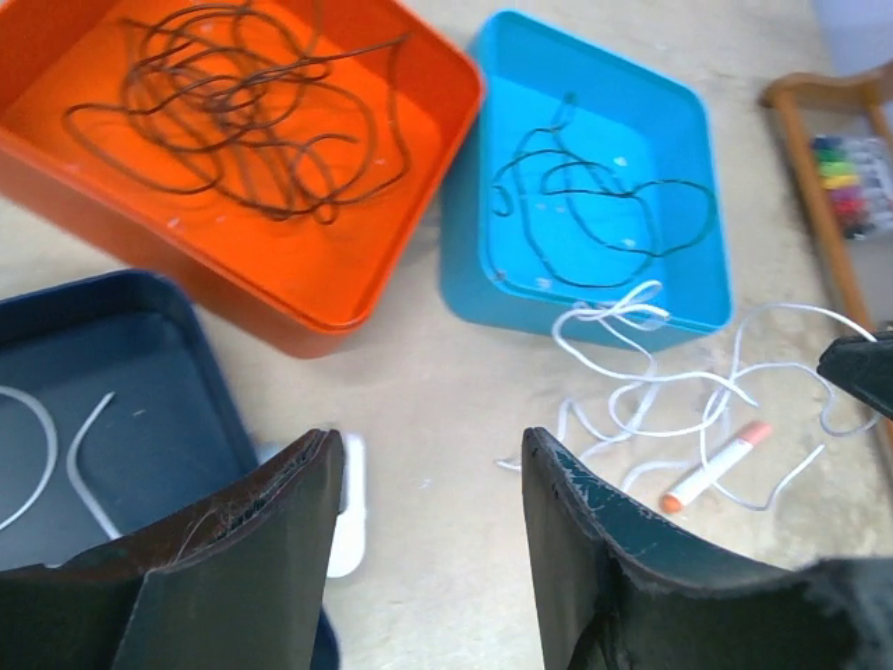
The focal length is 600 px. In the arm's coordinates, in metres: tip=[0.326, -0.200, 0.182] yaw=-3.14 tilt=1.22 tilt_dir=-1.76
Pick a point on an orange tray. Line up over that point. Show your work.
Orange tray: pixel (289, 275)
Going straight down, the gripper lands at: (286, 496)
Gap right in the picture ≈ -0.011 m
Gap up in the picture ≈ 0.112 m
Picture right, in the arm's axes = (cos(yaw), sin(yaw)) = (cos(-3.14), sin(-3.14)) = (-1.000, -0.002)
Picture up, in the arm's axes = (-sin(yaw), cos(yaw)) = (0.002, -1.000)
Move = gap right * picture right + gap up * picture up = -0.011 * (-1.000, -0.002) + 0.112 * (0.002, -1.000) = (0.011, -0.112) m
Target = tip + move = (0.326, -0.200) + (0.011, -0.112) = (0.337, -0.312) m
Distance to move = sqrt(0.011^2 + (-0.112)^2) = 0.113 m
Already lined up (within 0.02 m)? 0.113 >= 0.02, so no
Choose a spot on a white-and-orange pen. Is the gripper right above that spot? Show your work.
White-and-orange pen: pixel (749, 436)
Going straight down, the gripper lands at: (286, 496)
Gap right in the picture ≈ 0.334 m
Gap up in the picture ≈ 0.057 m
Picture right, in the arm's axes = (cos(yaw), sin(yaw)) = (cos(-3.14), sin(-3.14)) = (-1.000, -0.002)
Picture up, in the arm's axes = (-sin(yaw), cos(yaw)) = (0.002, -1.000)
Move = gap right * picture right + gap up * picture up = 0.334 * (-1.000, -0.002) + 0.057 * (0.002, -1.000) = (-0.334, -0.058) m
Target = tip + move = (0.326, -0.200) + (-0.334, -0.058) = (-0.008, -0.258) m
Distance to move = sqrt((-0.334)^2 + (-0.058)^2) = 0.339 m
Lined up (within 0.02 m)? 0.339 >= 0.02, so no
